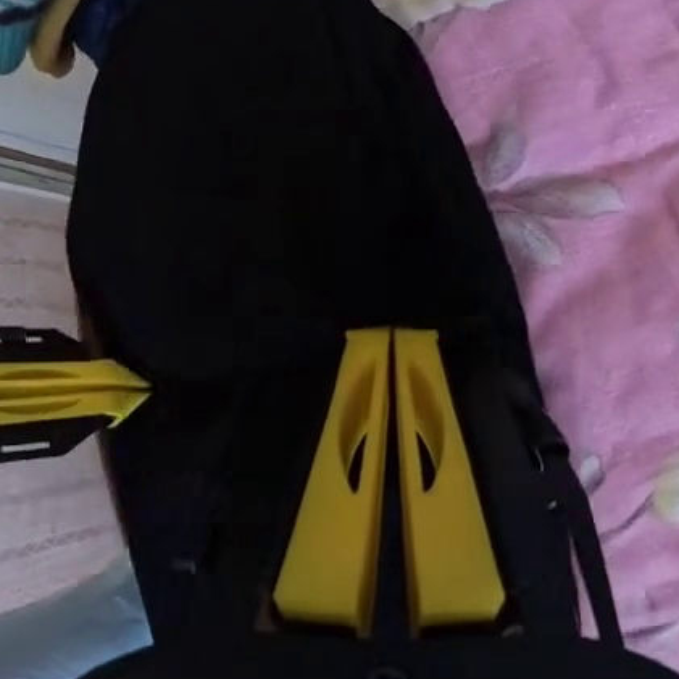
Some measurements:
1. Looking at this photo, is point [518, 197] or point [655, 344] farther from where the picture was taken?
That's point [518, 197].
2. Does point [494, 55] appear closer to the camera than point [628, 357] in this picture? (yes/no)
No.
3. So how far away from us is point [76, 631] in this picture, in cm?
It's 42.3 cm away.
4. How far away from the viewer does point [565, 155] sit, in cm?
About 18.5 cm.
